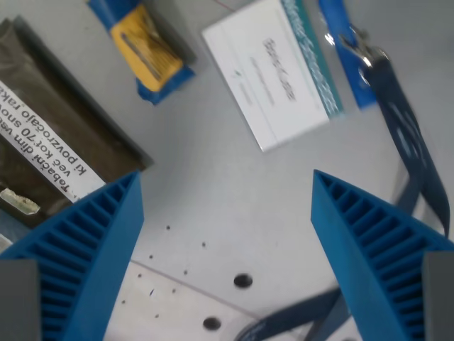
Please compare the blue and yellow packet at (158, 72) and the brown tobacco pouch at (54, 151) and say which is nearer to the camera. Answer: blue and yellow packet
